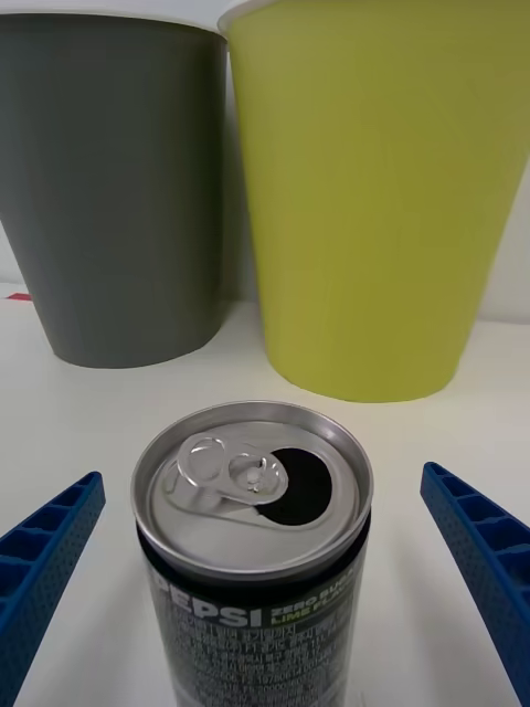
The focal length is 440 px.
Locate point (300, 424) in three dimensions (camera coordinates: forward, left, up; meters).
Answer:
(0.107, -0.010, -0.017)

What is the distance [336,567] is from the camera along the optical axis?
0.080 meters

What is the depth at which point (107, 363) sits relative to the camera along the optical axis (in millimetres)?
345

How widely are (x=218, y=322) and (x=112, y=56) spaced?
0.218 metres

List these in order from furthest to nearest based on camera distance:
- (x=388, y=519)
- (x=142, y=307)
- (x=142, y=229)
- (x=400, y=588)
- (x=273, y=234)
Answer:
(x=142, y=307), (x=142, y=229), (x=273, y=234), (x=388, y=519), (x=400, y=588)

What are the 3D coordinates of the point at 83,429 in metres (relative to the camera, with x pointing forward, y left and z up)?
(0.276, 0.113, -0.046)

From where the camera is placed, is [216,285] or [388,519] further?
[216,285]

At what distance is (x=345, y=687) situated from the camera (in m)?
0.142

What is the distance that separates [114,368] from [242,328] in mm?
124

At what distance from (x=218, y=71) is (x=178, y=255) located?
0.126 m

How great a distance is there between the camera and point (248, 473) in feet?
0.308

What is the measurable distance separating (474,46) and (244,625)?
0.238m

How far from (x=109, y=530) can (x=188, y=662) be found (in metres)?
0.129

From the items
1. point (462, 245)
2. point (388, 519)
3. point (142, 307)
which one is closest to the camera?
point (388, 519)

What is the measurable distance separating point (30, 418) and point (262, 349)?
183 millimetres

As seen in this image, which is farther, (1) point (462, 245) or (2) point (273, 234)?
(2) point (273, 234)

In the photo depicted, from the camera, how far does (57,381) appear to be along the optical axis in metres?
0.330

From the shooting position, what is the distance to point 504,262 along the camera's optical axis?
0.396 metres

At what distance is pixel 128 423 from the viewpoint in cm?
28.2

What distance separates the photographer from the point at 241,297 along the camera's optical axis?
18.41 inches

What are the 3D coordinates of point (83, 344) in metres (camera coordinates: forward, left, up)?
(0.338, 0.138, 0.010)

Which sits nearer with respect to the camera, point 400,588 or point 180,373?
point 400,588

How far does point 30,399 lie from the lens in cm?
30.8
